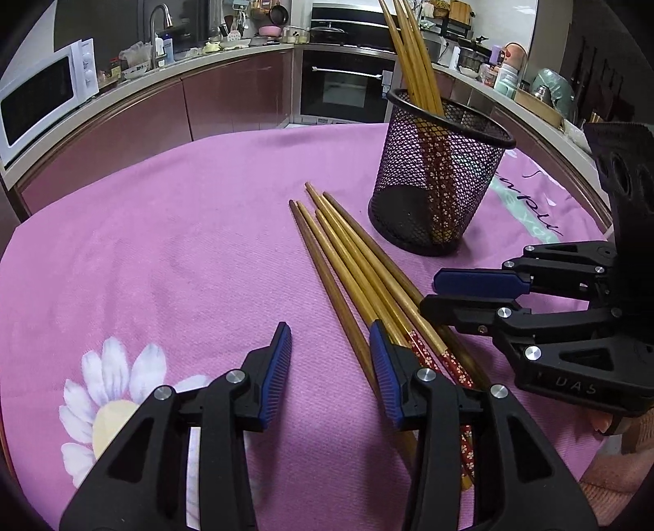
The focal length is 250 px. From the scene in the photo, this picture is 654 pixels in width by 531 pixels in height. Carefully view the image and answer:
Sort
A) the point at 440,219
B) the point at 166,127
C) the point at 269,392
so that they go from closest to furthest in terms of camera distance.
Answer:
the point at 269,392, the point at 440,219, the point at 166,127

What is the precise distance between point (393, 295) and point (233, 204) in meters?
0.13

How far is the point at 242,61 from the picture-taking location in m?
0.92

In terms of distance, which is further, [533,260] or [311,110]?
[311,110]

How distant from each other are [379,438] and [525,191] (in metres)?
0.34

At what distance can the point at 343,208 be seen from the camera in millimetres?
183

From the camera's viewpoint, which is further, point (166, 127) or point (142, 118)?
point (166, 127)

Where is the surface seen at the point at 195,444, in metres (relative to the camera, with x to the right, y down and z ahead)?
(-0.057, 0.078, 0.077)

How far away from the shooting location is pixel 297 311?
0.13m

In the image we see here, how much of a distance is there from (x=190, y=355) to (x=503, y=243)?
23.9 cm

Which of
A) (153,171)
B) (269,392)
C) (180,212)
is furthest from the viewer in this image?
(153,171)

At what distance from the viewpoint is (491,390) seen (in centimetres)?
6.3

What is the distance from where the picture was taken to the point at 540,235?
0.19 metres

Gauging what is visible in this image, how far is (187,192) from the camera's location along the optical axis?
0.18 metres

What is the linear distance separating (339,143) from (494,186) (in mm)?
189

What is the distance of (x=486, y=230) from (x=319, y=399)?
0.19 metres

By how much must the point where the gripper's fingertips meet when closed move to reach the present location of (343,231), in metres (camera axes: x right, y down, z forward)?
(0.010, -0.056, 0.032)

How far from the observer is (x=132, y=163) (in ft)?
1.81

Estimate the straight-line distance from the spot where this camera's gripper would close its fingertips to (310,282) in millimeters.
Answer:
28

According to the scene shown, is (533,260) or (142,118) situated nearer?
(533,260)

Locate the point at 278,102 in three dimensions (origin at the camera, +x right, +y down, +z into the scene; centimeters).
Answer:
(-36.7, -120.3, 156.5)

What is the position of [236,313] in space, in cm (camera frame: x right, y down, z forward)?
(-4.8, 2.6, 12.4)

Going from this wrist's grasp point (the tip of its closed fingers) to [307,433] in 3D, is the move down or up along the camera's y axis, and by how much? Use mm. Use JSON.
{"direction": "down", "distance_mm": 38}

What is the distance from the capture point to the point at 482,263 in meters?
0.16

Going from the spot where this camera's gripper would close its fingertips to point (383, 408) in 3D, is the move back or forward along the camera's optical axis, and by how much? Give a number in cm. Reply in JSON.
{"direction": "back", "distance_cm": 3.1}

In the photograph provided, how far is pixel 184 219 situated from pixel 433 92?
0.20 meters

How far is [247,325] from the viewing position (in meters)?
0.12
